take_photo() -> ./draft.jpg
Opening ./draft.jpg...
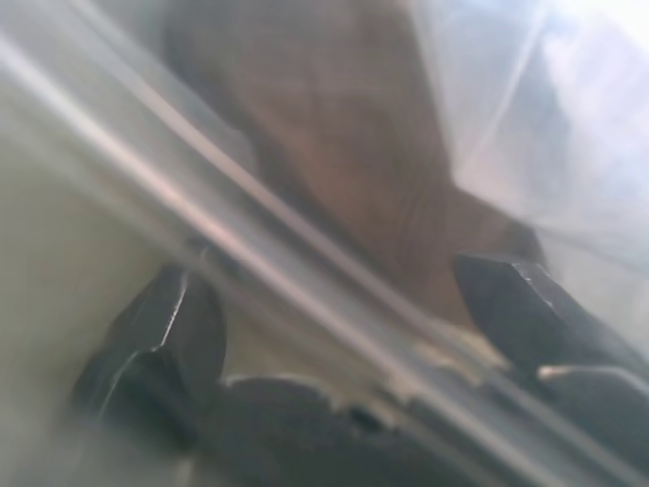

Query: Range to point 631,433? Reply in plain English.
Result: Maybe 0.056 m.
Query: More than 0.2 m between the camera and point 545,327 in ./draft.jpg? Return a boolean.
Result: False
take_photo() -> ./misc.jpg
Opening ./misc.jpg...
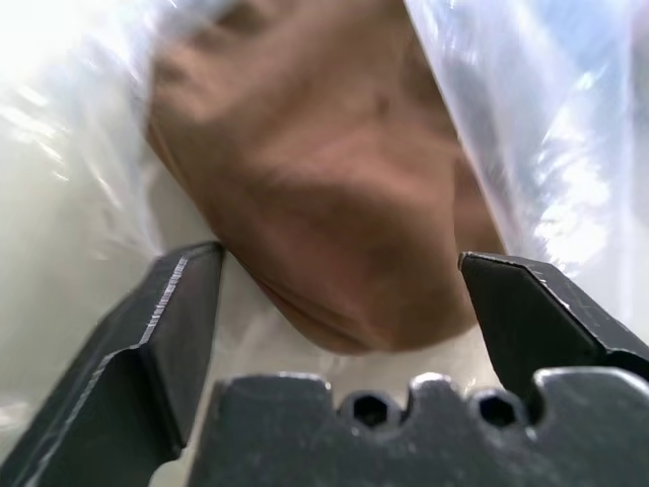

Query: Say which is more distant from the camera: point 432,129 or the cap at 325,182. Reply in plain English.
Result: Point 432,129 is deeper.
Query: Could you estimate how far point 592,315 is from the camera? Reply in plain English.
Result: Roughly 0.066 m.
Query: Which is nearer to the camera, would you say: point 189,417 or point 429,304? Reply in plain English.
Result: Point 189,417 is closer.
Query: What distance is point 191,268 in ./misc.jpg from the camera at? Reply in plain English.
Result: Somewhere near 0.079 m.
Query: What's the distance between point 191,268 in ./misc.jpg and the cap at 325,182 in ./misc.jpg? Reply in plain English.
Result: Somewhere around 0.039 m.
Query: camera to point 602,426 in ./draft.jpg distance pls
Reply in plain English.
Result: It's roughly 0.059 m from the lens.
